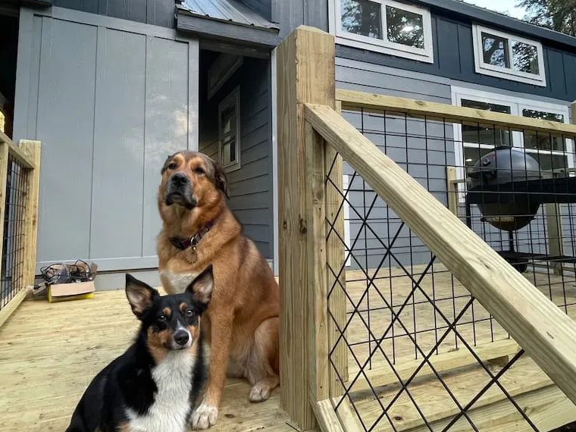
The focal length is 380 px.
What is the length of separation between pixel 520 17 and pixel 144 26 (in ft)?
48.5

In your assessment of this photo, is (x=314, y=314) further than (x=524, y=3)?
No

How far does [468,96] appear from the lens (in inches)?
264

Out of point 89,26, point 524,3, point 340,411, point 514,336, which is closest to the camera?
point 514,336

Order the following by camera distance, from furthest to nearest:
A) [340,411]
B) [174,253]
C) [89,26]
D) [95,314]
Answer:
[89,26], [95,314], [174,253], [340,411]

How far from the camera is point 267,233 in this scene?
17.4 feet

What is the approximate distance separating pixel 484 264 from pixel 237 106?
19.4 feet

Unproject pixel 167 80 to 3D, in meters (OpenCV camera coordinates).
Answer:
(-1.42, -1.59, 4.24)

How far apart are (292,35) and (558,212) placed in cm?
362

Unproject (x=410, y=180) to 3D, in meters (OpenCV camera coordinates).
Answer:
(0.34, -0.11, 1.09)

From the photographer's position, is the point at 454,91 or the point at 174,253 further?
the point at 454,91

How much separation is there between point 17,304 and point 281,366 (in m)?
2.34

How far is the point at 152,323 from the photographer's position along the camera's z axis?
1.22 meters

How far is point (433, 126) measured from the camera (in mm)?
6170

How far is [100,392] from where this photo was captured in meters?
1.15

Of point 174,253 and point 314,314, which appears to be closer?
point 314,314

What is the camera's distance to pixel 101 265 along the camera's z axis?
3859mm

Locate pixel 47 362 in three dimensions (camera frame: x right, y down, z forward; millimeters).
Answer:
(-1215, 728, 1907)

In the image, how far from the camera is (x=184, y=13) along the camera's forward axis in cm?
423

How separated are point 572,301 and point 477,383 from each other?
2.57m

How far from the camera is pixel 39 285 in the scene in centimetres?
341

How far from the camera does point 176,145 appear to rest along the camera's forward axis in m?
4.26

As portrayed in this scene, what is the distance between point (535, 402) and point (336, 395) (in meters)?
1.04
